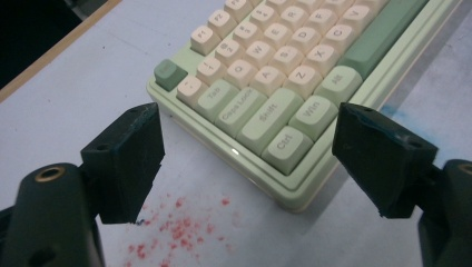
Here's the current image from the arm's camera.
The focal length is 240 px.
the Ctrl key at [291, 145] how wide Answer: 1.7 centimeters
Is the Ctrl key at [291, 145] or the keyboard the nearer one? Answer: the Ctrl key
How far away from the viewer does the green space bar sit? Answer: 13.4 centimeters
